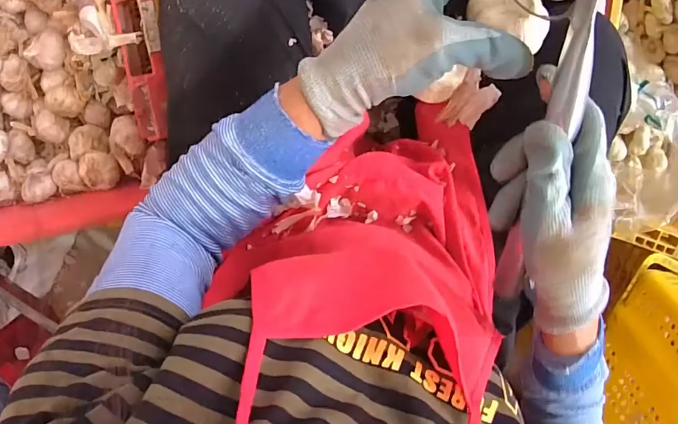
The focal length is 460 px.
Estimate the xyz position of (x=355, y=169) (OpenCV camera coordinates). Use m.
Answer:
(0.017, -0.043, 0.464)

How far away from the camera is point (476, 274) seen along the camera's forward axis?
453 mm

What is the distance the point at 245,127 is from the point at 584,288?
0.837 feet

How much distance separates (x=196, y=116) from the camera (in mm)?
401

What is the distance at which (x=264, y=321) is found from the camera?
9.86 inches

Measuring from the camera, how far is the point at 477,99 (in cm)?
29.9

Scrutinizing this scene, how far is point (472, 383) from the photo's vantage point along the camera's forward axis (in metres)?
0.255

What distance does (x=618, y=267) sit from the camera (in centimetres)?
64.8

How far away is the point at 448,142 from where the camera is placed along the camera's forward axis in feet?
1.632

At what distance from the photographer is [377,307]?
246 millimetres

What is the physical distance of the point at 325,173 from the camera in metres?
0.460

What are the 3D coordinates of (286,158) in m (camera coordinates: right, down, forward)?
(-0.036, -0.037, 0.312)

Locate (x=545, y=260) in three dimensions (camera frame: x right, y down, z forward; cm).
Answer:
(12.6, 3.1, 25.4)
